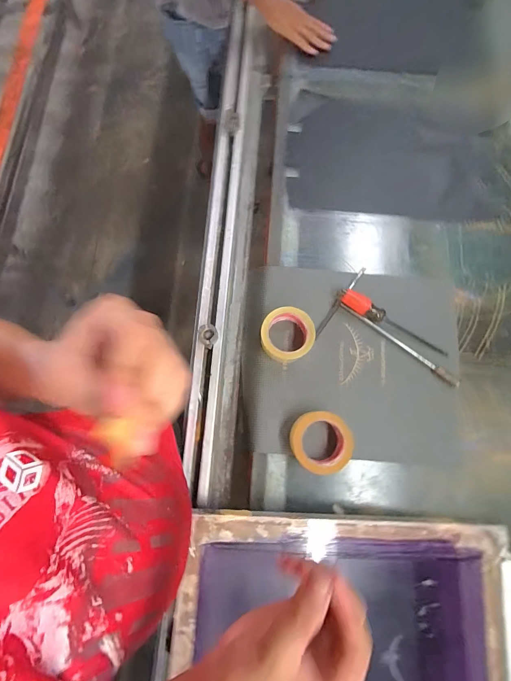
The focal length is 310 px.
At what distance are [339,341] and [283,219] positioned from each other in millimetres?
296

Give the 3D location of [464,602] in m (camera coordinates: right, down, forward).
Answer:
(0.337, 0.424, 0.500)

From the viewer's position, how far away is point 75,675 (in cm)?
23.7

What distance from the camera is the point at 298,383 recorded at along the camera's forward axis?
648 mm

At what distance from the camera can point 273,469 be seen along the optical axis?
58.4 cm

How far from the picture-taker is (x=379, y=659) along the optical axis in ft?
1.574

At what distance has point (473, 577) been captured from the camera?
50.9 cm

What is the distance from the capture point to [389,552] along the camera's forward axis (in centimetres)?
51.6

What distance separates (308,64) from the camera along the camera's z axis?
2.632ft

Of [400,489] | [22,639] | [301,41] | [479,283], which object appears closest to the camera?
[22,639]

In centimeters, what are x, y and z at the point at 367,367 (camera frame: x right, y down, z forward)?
(22.7, 5.4, 62.6)

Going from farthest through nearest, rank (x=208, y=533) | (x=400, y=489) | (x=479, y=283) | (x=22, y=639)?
(x=479, y=283) → (x=400, y=489) → (x=208, y=533) → (x=22, y=639)

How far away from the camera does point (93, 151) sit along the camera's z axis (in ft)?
5.250

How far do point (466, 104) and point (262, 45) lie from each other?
514mm

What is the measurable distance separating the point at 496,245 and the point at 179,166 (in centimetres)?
150.4

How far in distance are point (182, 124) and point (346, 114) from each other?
4.247ft

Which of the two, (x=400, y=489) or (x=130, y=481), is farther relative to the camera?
(x=400, y=489)

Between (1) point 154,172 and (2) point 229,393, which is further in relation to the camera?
(1) point 154,172

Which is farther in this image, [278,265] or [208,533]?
[278,265]

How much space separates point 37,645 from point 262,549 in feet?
1.121

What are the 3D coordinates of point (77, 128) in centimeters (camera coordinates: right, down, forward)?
(-92.1, -109.5, 160.2)

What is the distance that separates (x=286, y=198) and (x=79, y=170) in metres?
1.431

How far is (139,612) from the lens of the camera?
0.295 m
